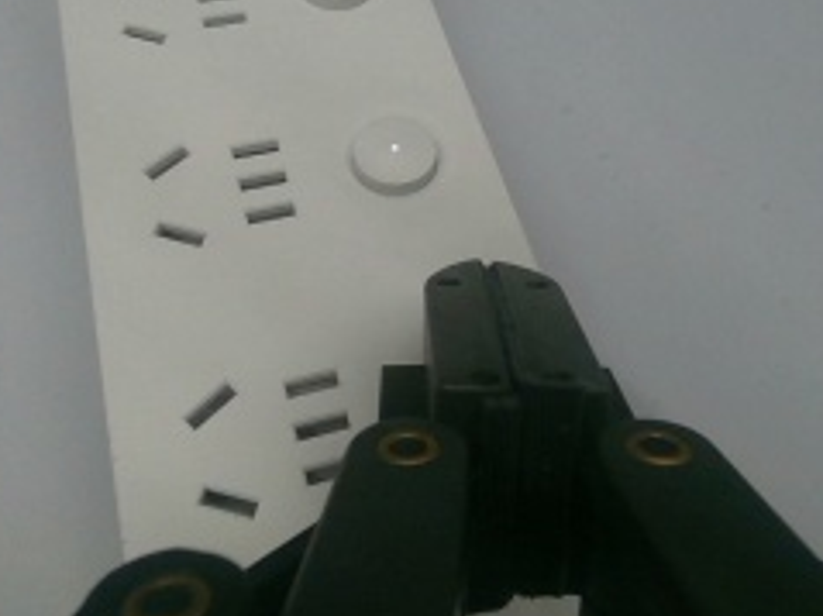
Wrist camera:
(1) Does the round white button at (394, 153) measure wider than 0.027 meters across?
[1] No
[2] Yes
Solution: [1]
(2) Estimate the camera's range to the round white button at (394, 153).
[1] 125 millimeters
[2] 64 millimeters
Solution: [1]
